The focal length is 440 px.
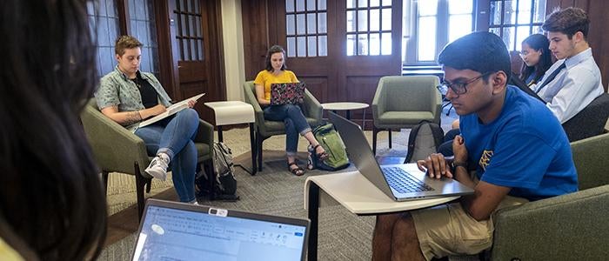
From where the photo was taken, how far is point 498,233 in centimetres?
135

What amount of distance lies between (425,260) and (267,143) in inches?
130

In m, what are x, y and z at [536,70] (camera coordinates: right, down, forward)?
(1.65, -0.43, 3.11)

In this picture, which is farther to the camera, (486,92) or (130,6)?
(130,6)

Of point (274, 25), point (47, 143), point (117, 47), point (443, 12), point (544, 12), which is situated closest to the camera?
point (47, 143)

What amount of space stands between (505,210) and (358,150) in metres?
0.53

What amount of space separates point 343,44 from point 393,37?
23.8 inches

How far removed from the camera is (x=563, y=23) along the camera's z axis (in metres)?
2.47

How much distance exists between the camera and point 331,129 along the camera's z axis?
12.2 feet

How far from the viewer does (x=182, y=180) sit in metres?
2.58

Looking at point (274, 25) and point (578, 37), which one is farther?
point (274, 25)

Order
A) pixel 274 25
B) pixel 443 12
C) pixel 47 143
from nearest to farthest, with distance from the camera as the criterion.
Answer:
pixel 47 143 → pixel 274 25 → pixel 443 12

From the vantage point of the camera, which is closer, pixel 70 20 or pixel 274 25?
pixel 70 20

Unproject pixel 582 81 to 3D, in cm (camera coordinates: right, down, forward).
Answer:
(153, -27, 239)

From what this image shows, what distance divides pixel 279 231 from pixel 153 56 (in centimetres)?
409

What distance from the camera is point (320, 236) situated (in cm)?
239

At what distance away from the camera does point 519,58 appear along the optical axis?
15.3ft

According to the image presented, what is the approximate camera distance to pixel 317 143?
357 centimetres

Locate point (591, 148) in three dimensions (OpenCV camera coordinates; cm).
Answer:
(118, 7, 179)

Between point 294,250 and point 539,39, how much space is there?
2867 mm

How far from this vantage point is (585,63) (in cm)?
243

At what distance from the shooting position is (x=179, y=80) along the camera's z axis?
15.9 ft

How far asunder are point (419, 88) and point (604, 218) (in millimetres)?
2973
